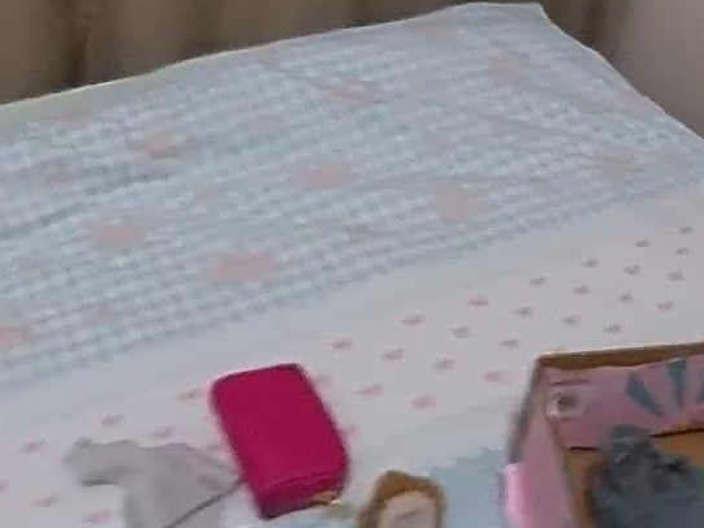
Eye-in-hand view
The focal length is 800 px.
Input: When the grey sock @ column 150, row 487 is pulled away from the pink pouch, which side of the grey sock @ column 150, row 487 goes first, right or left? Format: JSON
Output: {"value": "left"}
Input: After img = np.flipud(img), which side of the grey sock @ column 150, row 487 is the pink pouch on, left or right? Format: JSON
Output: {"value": "right"}
